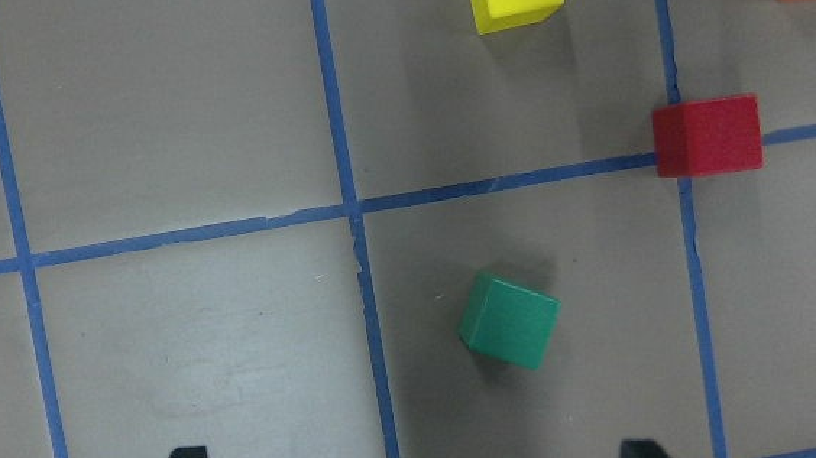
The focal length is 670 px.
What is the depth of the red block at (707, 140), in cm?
43.8
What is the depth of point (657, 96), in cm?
48.6
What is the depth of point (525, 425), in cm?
49.6
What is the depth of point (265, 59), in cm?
48.0
